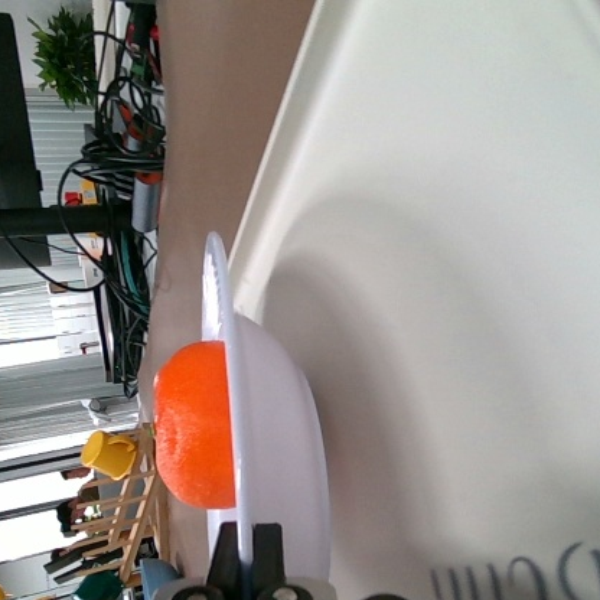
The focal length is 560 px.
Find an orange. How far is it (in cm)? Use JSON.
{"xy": [192, 393], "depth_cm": 22.0}
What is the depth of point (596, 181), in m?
0.109
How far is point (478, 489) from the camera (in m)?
0.157
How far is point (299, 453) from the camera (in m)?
0.173
